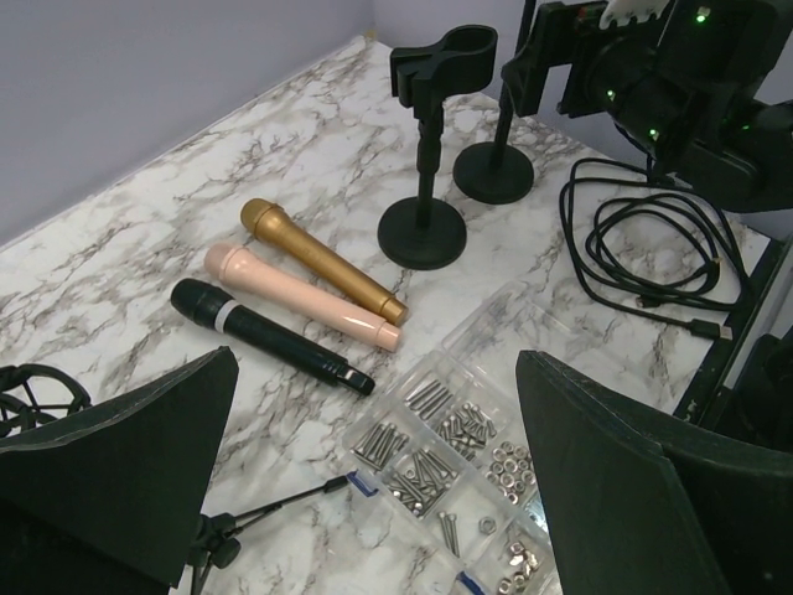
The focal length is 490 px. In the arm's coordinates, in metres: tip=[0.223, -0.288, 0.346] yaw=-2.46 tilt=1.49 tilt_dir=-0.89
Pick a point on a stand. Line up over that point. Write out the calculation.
Stand: pixel (423, 234)
Where the gripper would land: (381, 545)
Gap right in the image ≈ 0.042 m
Gap up in the image ≈ 0.334 m
Image right, in the arm's axes = (cos(yaw), sin(yaw)) = (cos(-2.46), sin(-2.46)) = (-0.777, -0.630)
Image up, in the arm's axes = (-sin(yaw), cos(yaw)) = (0.630, -0.777)
Move = gap right × image right + gap up × image up = 0.042 × (-0.777, -0.630) + 0.334 × (0.630, -0.777) = (0.178, -0.286) m
Target = tip + move = (0.223, -0.288) + (0.178, -0.286) = (0.401, -0.574) m
Distance to move = √(0.178² + (-0.286)²) = 0.337 m
Lined up to begin with (within 0.02 m)? 0.337 ≥ 0.02, so no
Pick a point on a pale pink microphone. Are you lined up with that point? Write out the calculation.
Pale pink microphone: pixel (229, 263)
Where the gripper would land: (381, 545)
Gap right in the image ≈ -0.172 m
Gap up in the image ≈ 0.269 m
Image right, in the arm's axes = (cos(yaw), sin(yaw)) = (cos(-2.46), sin(-2.46)) = (-0.777, -0.630)
Image up, in the arm's axes = (-sin(yaw), cos(yaw)) = (0.630, -0.777)
Move = gap right × image right + gap up × image up = -0.172 × (-0.777, -0.630) + 0.269 × (0.630, -0.777) = (0.303, -0.101) m
Target = tip + move = (0.223, -0.288) + (0.303, -0.101) = (0.526, -0.389) m
Distance to move = √(0.303² + (-0.101)²) = 0.319 m
Lined up (within 0.02 m)? 0.319 ≥ 0.02, so no
